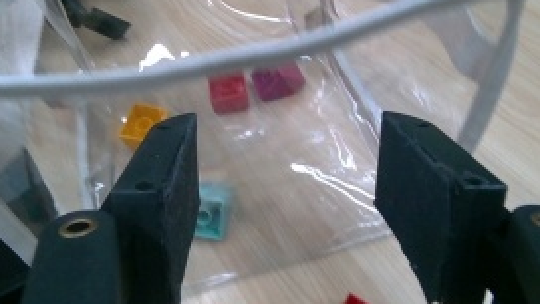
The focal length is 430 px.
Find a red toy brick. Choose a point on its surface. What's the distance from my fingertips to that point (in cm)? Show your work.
Where the fingertips would meet: at (287, 140), depth ≈ 11.2 cm
Red toy brick: at (229, 90), depth ≈ 36.5 cm
Ahead = object depth - fingertip depth = 36.5 - 11.2 = 25.3 cm
Right of the fingertips ≈ -2.9 cm
Down from the fingertips ≈ -2.7 cm
Distance = sqrt(ahead^2 + right^2 + down^2) = sqrt(25.3^2 + (-2.9)^2 + (-2.7)^2) = 25.6 cm
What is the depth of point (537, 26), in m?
0.400
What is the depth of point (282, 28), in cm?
43.0
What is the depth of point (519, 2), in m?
0.159
